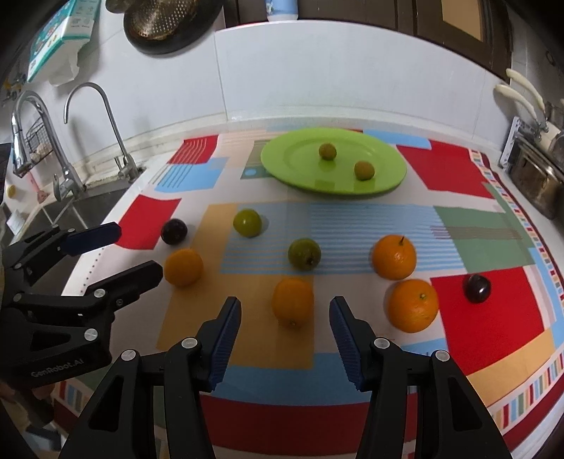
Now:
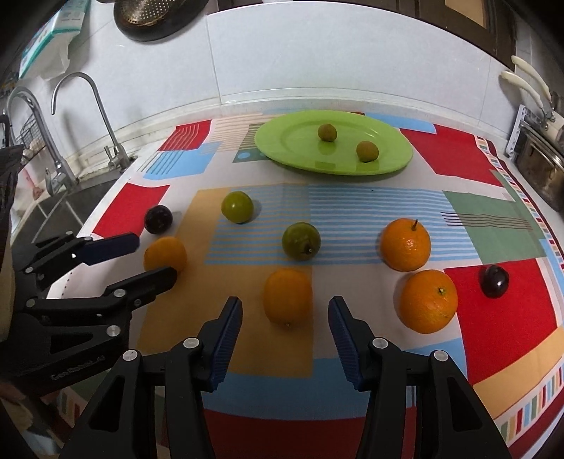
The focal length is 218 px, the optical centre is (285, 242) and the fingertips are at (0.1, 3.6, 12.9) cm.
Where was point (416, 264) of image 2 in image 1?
[403, 274]
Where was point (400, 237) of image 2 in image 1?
[389, 250]
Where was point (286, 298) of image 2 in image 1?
[291, 301]
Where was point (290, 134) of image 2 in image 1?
[293, 152]
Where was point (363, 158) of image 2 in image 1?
[360, 177]
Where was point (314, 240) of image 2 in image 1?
[315, 253]
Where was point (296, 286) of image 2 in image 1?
[300, 292]
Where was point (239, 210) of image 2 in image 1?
[249, 226]
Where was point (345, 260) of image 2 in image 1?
[342, 270]
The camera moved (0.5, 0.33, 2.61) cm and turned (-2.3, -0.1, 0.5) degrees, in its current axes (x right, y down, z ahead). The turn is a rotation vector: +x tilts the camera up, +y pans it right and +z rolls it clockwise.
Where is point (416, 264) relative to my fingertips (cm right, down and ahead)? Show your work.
In image 1: (403, 274)
Lens distortion: too large to triangulate
Depth by eye: about 13.1 cm
Right of the camera: about 9.2 cm
Down from the camera: about 1.5 cm
From the fingertips = (right, down, depth) - fingertips = (9.2, 1.5, 13.1) - (0.1, 3.6, 12.9) = (9.1, -2.1, 0.2) cm
Between the fingers? no
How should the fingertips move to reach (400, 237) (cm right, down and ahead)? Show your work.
In image 1: (389, 250)
Lens distortion: too large to triangulate
Depth by eye: about 13.2 cm
Right of the camera: about 7.8 cm
Down from the camera: about -0.4 cm
From the fingertips = (right, down, depth) - fingertips = (7.8, -0.4, 13.2) - (0.1, 3.6, 12.9) = (7.7, -4.0, 0.3) cm
Between the fingers? no
